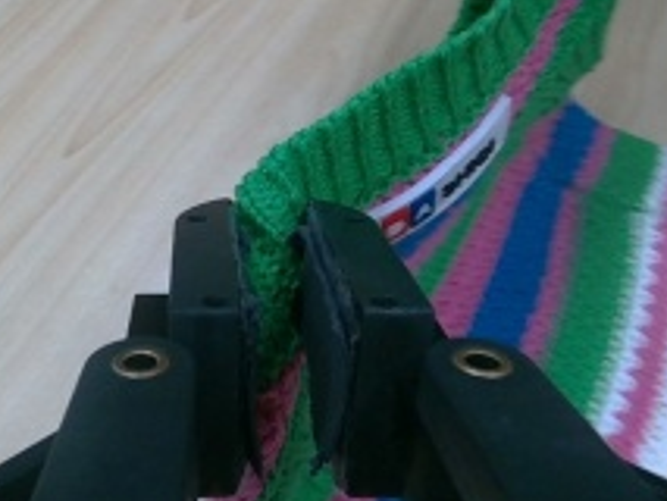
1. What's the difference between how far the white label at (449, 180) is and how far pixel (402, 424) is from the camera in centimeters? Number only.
4.0
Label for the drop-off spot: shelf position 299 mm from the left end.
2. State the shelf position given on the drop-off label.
299 mm
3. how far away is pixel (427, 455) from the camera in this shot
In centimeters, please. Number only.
7.5
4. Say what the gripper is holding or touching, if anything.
The gripper is holding the green ribbed edge of a striped knitted item.
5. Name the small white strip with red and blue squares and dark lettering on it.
A sewn-on fabric label
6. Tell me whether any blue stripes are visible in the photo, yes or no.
Yes, there are blue stripes.
